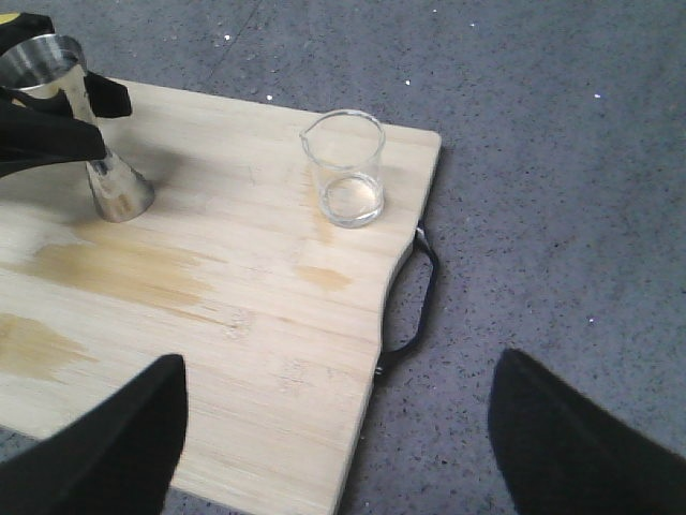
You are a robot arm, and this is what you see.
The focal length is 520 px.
is point (528, 291) more distant from the lens than point (561, 112)
Return JSON.
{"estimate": false}

As seen in the photo, which lies farther from the camera: point (414, 42) or point (328, 223)? Return JSON.
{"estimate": "point (414, 42)"}

Along the viewing direction, how far away is point (197, 177) in centimeters? Return JSON.
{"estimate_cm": 37.7}

What distance separates point (21, 40) from the camera in centimeters? Return JSON.
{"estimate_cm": 30.4}

How far into the scene is point (636, 253), counting from the camera in centimeters? Return JSON.
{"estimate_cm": 33.8}

In the actual world, point (528, 291) is how far from point (328, 223) in centimeters? Return JSON.
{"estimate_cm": 13.4}

